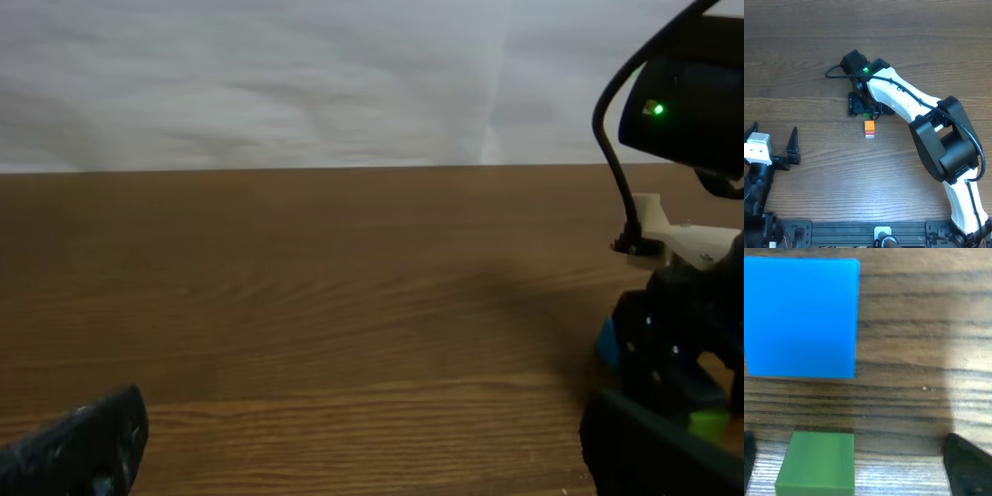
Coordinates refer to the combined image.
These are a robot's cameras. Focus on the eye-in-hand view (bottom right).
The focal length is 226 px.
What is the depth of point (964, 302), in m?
0.074
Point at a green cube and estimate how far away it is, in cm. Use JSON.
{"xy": [814, 461], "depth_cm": 8.0}
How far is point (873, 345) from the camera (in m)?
0.081
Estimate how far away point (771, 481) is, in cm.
10.7
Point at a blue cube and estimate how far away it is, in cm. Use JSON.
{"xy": [794, 317], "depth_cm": 4.9}
